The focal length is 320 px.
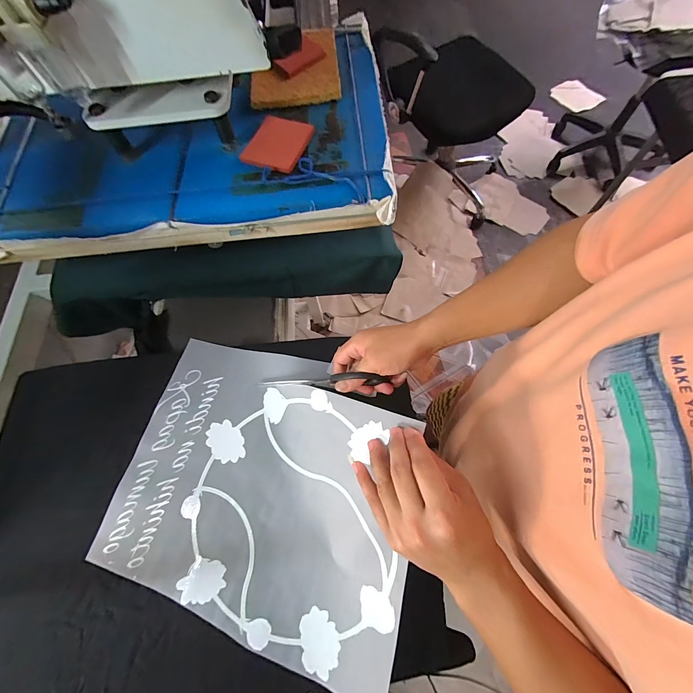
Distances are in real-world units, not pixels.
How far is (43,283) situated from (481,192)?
75.08 inches

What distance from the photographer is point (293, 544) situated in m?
0.380

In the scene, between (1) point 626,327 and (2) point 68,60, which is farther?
(2) point 68,60

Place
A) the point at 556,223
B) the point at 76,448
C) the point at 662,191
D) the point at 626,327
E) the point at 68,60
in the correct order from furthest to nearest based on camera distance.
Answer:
the point at 556,223 → the point at 76,448 → the point at 68,60 → the point at 662,191 → the point at 626,327

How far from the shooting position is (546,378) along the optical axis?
0.277m

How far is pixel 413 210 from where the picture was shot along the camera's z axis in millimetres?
1607

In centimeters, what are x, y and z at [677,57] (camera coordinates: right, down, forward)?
(130.8, -114.3, 127.9)

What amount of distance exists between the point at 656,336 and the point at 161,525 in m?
0.517

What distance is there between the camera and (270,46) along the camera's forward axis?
0.371 m

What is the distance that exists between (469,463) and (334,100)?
561 millimetres

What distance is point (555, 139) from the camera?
198.6 cm

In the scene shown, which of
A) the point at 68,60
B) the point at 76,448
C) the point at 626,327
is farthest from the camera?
the point at 76,448

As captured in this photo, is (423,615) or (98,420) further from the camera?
(98,420)

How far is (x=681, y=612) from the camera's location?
0.152 m

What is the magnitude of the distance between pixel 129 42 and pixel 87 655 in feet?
2.213

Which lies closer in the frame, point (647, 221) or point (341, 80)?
point (647, 221)

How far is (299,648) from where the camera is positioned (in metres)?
0.352

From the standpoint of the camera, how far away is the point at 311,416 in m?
0.412

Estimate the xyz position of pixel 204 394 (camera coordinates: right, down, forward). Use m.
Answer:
(-0.203, 0.069, 0.463)

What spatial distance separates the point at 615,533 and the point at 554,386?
0.350 ft

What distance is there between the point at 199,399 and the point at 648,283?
487 millimetres

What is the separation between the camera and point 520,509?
0.951 ft

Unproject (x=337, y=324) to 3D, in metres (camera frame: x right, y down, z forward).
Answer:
(-0.043, -0.103, 1.506)
